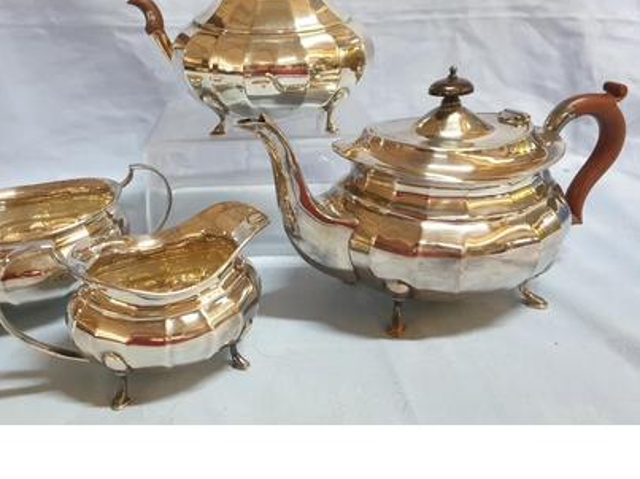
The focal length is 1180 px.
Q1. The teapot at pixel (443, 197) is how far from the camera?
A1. 79.1 centimeters

